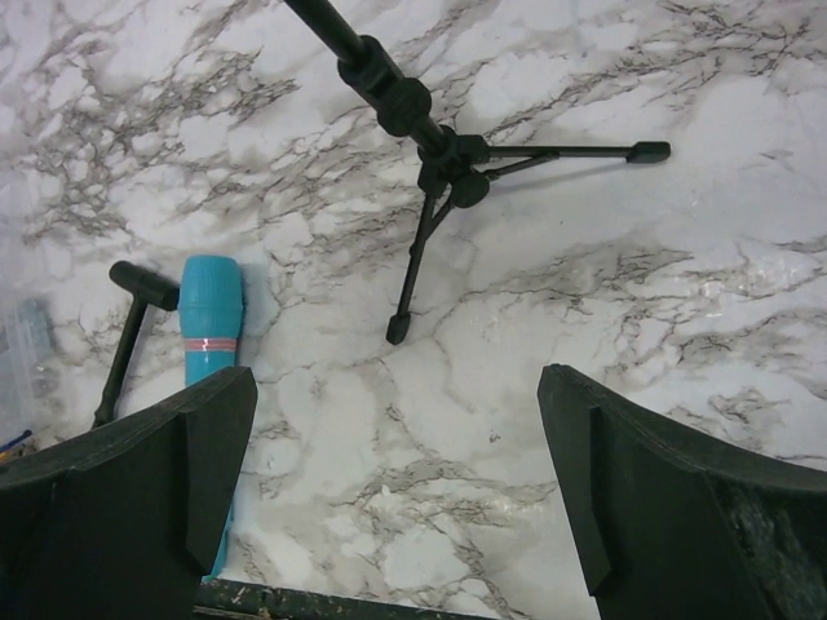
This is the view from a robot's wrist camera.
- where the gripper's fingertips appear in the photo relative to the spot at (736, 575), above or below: above
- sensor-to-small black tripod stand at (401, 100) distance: 0.188 metres
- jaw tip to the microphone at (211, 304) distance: 0.254 metres
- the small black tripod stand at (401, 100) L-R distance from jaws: right: 0.001 metres
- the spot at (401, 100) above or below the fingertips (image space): above
